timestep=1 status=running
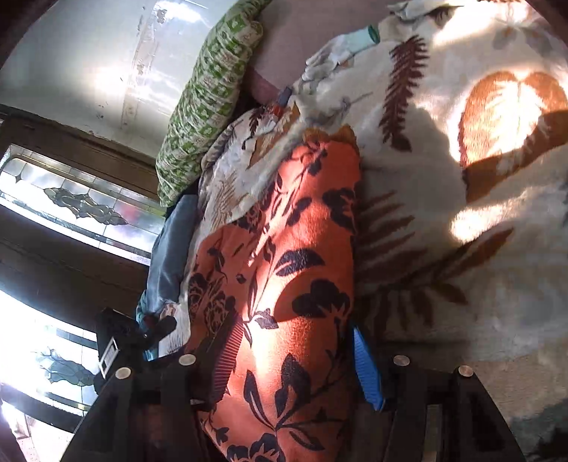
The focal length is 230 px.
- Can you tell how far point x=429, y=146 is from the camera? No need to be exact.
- approximately 15cm
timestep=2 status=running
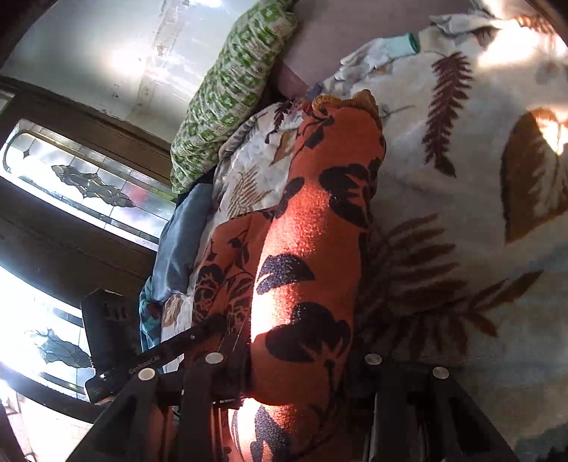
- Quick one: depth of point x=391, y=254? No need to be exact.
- approximately 17cm
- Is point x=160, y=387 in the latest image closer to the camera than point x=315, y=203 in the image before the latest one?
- yes
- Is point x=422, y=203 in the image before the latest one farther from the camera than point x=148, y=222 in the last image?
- no
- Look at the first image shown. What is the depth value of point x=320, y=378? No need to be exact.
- approximately 9cm
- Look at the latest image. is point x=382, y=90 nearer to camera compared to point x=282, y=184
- yes
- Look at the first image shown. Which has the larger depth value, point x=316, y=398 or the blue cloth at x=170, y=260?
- the blue cloth at x=170, y=260
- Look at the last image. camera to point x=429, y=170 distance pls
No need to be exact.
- approximately 17cm
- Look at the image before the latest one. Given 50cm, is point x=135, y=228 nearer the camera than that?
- no
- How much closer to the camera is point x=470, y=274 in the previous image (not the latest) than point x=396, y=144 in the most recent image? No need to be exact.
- 12cm
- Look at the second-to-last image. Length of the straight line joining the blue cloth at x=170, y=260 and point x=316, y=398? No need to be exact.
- approximately 54cm
